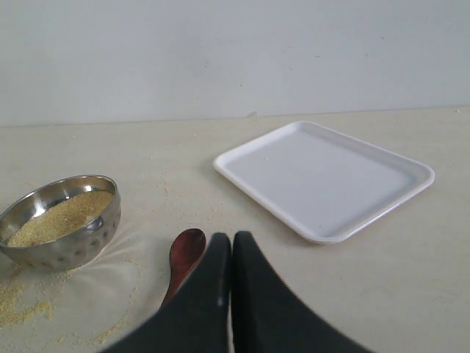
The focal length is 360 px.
the spoon seen at (188,246) left/right of gripper ... left
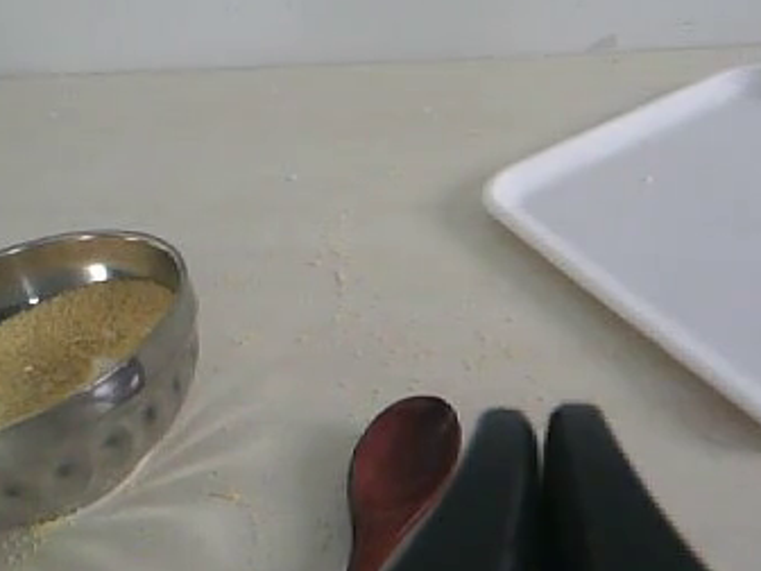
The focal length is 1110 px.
the spoon seen at (406,452) left/right of gripper ... left
